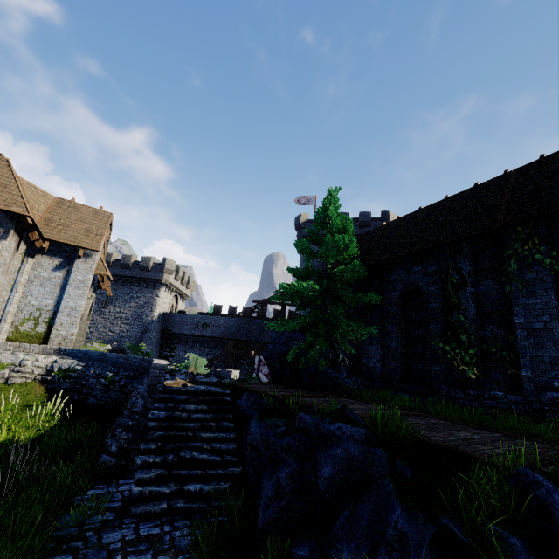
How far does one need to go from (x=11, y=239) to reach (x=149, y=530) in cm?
1347

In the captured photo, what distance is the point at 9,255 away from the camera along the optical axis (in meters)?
12.4

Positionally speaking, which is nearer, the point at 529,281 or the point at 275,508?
the point at 275,508

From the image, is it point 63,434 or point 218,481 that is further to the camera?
point 63,434

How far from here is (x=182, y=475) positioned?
606 centimetres

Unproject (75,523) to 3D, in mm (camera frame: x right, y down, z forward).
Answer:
(-3503, 4193, 4801)

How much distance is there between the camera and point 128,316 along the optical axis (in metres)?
35.0

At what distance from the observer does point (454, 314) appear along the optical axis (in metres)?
9.93

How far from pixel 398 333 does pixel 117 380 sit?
11.5 meters

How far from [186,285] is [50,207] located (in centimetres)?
2772

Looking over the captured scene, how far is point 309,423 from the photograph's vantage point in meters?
4.86

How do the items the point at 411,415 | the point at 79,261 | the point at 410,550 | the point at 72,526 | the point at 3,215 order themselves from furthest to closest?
the point at 79,261
the point at 3,215
the point at 411,415
the point at 72,526
the point at 410,550

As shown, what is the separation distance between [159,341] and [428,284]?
3289 cm

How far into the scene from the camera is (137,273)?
36.0 metres

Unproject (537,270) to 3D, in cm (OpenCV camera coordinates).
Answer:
(759, -27, 822)

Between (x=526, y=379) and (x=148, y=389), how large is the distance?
1071 centimetres

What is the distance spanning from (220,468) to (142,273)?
34115mm

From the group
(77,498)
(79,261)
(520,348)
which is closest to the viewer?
(77,498)

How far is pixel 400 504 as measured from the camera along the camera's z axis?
310 centimetres

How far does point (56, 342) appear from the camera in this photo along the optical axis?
46.8 feet

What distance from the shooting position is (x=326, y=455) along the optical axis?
173 inches

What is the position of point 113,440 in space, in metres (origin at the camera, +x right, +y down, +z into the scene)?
(-4.34, 4.20, 7.29)

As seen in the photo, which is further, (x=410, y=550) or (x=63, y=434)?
(x=63, y=434)
